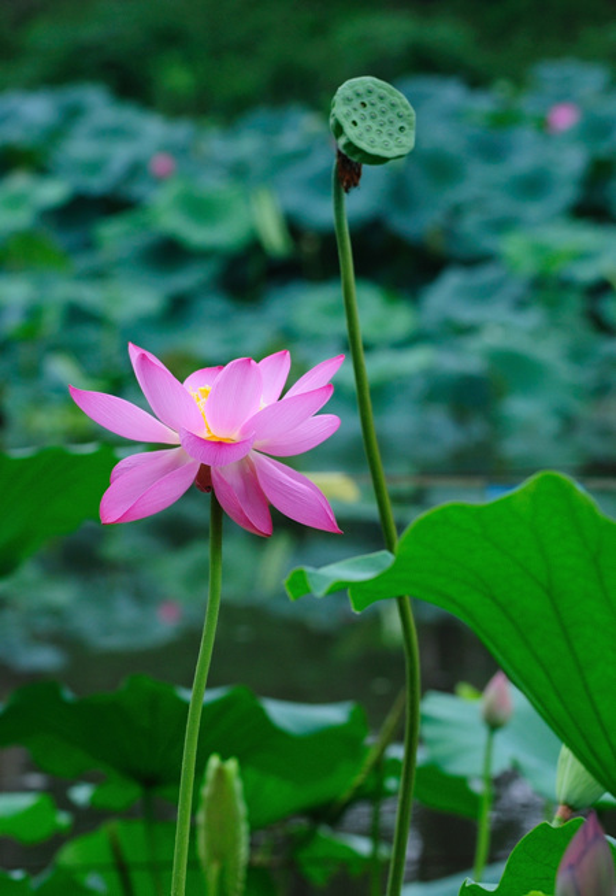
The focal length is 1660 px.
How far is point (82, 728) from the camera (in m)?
2.168
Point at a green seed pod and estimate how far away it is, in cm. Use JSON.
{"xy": [371, 121], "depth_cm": 146.1}
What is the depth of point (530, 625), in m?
1.513
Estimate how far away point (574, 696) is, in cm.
152.2
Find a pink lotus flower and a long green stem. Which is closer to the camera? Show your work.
Pink lotus flower: at (219, 440), depth ≈ 136.9 cm
Long green stem: at (483, 813), depth ≈ 200.4 cm
Compare the depths: 136.9 < 200.4
Closer: pink lotus flower
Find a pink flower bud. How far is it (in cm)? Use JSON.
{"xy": [497, 702], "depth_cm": 201.9}
